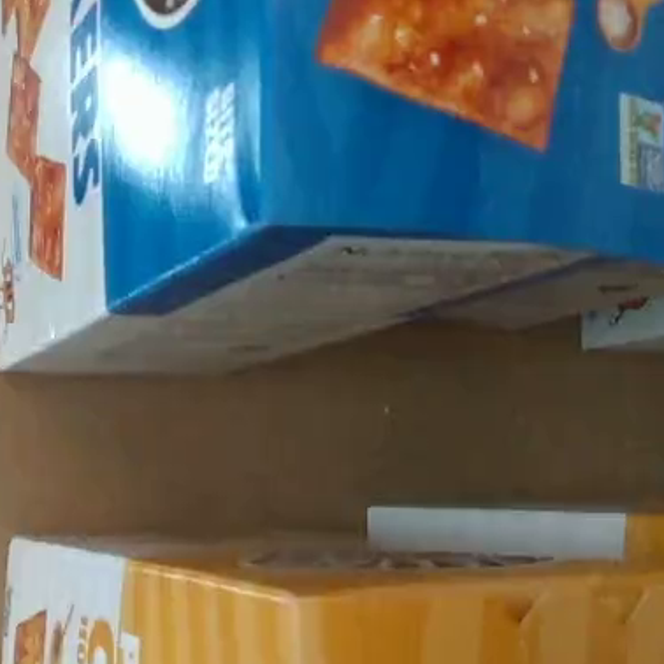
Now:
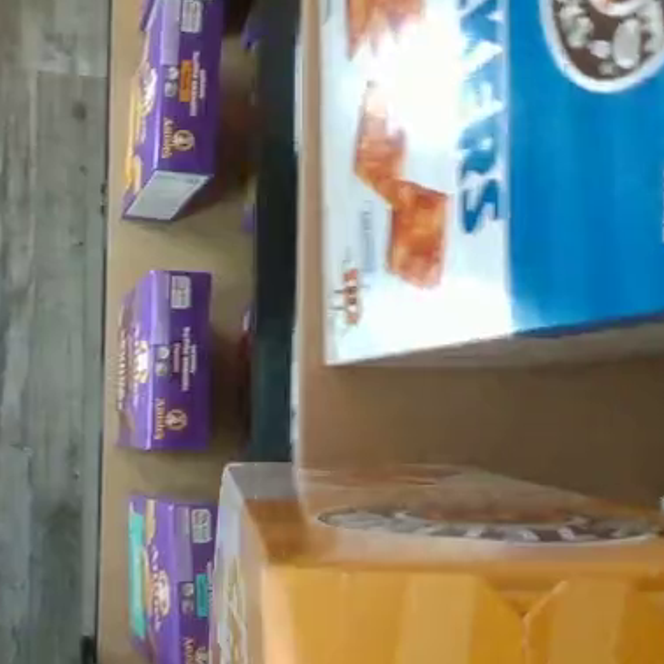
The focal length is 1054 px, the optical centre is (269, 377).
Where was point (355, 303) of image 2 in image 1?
[11, 298]
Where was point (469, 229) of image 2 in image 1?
[80, 199]
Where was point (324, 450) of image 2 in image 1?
out of view
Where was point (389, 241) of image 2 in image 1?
[30, 225]
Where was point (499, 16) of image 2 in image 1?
out of view
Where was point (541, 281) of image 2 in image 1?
[125, 245]
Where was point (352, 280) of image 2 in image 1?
[8, 273]
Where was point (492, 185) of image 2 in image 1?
[92, 147]
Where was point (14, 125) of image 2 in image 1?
out of view
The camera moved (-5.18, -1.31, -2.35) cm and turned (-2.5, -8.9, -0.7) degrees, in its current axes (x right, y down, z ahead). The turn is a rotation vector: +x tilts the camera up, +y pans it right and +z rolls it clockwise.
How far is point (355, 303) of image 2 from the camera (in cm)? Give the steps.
In image 1: (11, 298)
Lens distortion: small
Corrected for the turn = (11, 298) rotated by (2.5, 8.9, 0.7) degrees = (180, 252)
Disparity in x = 180 − 355 = -175 px
Pixels from centre = 180 − 269 = -89 px
Depth = (focal length × move right − pixels from centre × move ahead) / disparity = (1054 × (-5.18) − (-89) × (-2.35)) / (-175) = (-5459.72 − 209.15) / (-175) = -5668.87 / (-175) = 32.4 cm
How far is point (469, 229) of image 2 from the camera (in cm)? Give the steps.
In image 1: (80, 199)
Lens distortion: small
Corrected for the turn = (80, 199) rotated by (2.5, 8.9, 0.7) degrees = (247, 153)
Disparity in x = 247 − 469 = -222 px
Pixels from centre = 247 − 269 = -22 px
Depth = (focal length × move right − pixels from centre × move ahead) / disparity = (1054 × (-5.18) − (-22) × (-2.35)) / (-222) = (-5459.72 − 51.7) / (-222) = -5511.42 / (-222) = 24.8 cm
